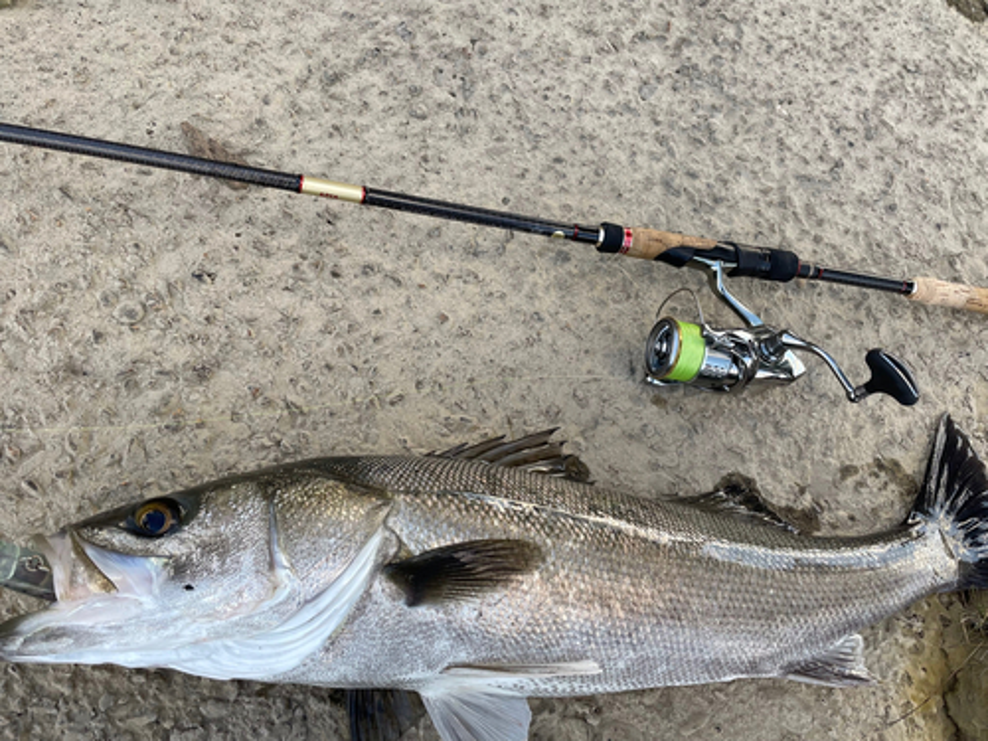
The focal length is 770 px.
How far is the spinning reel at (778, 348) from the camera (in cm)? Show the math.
Edges: (643, 353), (913, 377)
Actual size ≈ 20.8 cm
Apparent size = √((913 − 643)² + (377 − 353)²) = 271 px
Distance = focal length × actual size ÷ apparent size = 770 × 20.8 ÷ 271 = 59.1 cm
